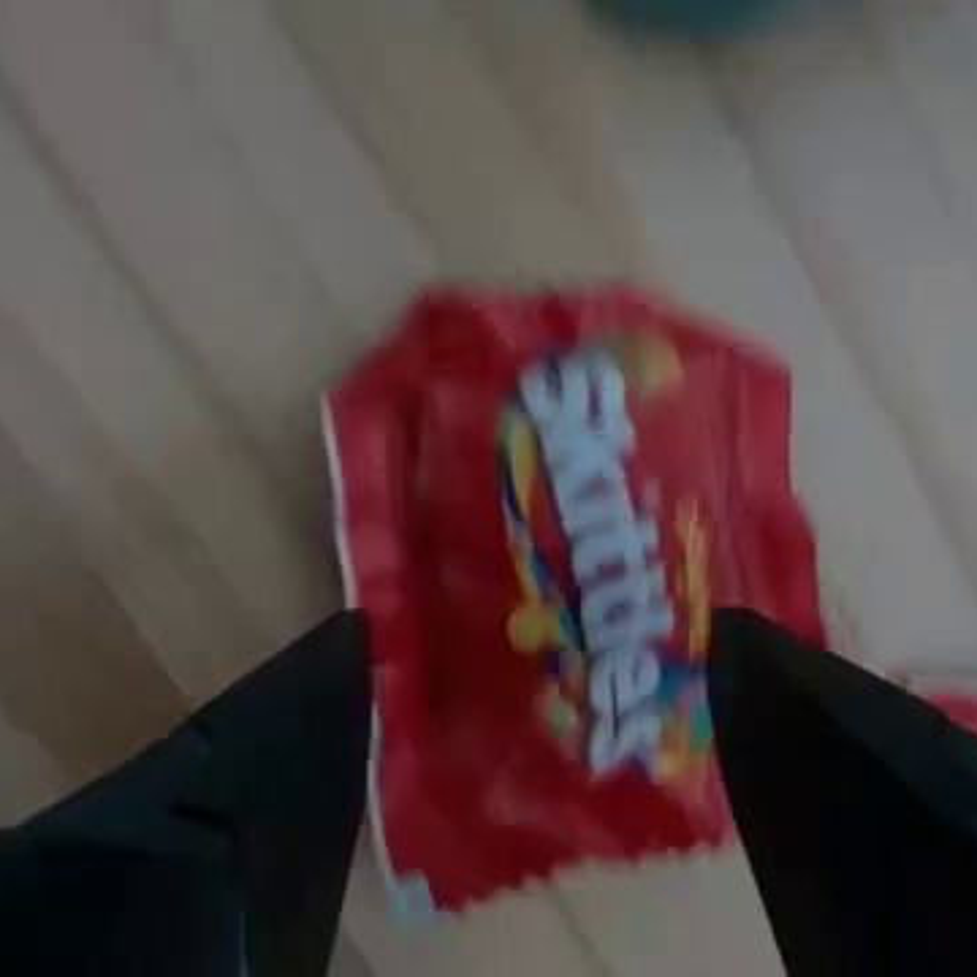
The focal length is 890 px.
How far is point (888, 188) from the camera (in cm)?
14.7
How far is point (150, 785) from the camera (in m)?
0.064
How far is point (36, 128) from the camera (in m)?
0.115
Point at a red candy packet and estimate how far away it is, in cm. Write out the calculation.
Location: (557, 424)
Opposite edges: (545, 291), (613, 859)
Size in the image = √((613 - 545)² + (859 - 291)²) = 572 px
True size ≈ 7.9 cm
Depth = focal length · true size / size in the image = 890 · 7.9 / 572 = 12.3 cm
